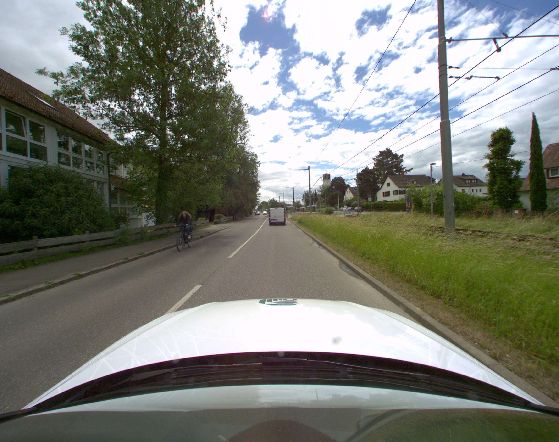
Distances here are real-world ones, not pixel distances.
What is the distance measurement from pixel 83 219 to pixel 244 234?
28.1ft

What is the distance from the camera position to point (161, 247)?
10876mm

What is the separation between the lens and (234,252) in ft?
29.0

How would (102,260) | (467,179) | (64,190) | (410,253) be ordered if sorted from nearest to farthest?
(410,253)
(102,260)
(64,190)
(467,179)

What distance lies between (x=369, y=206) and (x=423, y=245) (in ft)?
210

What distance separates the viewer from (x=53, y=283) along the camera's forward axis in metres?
5.47

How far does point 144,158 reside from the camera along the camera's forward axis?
453 inches

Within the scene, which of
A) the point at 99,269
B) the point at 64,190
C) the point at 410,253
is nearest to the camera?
the point at 410,253

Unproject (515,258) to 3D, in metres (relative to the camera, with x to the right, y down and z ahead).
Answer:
(4.01, 0.63, 4.07)

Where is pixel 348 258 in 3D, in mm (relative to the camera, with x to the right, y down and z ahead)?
(2050, 1088, 7041)

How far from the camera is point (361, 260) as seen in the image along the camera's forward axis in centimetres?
662

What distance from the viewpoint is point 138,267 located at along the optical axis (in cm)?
715

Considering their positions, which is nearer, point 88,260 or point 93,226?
point 88,260

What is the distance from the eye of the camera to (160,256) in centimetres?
911

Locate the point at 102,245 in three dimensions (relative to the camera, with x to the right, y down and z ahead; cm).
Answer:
(-818, 113, 1058)

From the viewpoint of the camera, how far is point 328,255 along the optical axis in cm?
793

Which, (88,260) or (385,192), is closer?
(88,260)

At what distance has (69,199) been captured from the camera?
375 inches

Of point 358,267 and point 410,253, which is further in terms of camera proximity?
point 358,267

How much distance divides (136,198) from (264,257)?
15.7 m

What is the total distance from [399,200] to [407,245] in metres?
59.9

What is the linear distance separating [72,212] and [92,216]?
2.87ft

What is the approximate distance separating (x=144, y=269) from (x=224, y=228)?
16.7m
